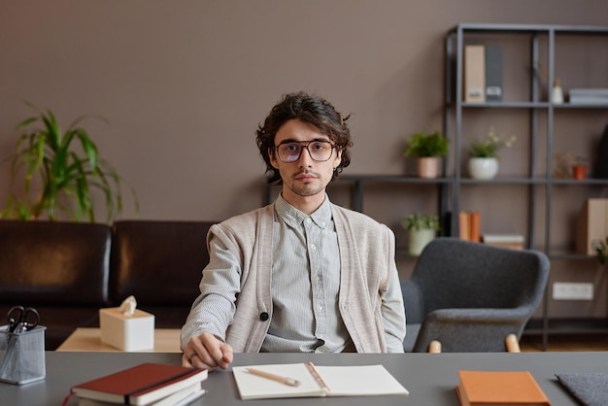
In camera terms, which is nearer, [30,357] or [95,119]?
[30,357]

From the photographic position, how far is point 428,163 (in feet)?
14.7

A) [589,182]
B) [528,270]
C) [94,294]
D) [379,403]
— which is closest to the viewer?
[379,403]

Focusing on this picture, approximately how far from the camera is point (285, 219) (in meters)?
2.04

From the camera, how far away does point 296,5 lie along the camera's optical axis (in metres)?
4.61

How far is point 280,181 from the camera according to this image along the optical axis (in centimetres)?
218

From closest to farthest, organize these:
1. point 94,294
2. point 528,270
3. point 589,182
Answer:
point 528,270, point 94,294, point 589,182

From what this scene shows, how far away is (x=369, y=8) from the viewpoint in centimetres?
465

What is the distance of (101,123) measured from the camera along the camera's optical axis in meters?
4.59

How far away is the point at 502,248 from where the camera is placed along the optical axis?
10.4ft

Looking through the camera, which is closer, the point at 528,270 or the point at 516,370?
the point at 516,370

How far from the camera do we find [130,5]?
4.55 meters

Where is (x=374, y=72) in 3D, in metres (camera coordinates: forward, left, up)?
(4.67, -0.42, 0.78)

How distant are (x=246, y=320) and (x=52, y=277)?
2122 mm

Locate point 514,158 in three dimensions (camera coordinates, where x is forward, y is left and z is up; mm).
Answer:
(4750, -1274, 268)

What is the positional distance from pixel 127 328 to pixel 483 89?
2.56 m

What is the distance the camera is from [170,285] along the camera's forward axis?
3.74 m

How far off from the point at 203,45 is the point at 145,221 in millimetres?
1250

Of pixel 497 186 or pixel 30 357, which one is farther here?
pixel 497 186

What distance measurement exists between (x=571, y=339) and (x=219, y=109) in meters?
2.56

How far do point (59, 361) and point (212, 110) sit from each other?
3163 millimetres

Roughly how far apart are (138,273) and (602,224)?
2651 millimetres

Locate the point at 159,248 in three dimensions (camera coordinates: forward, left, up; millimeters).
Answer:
(3805, 700, -219)
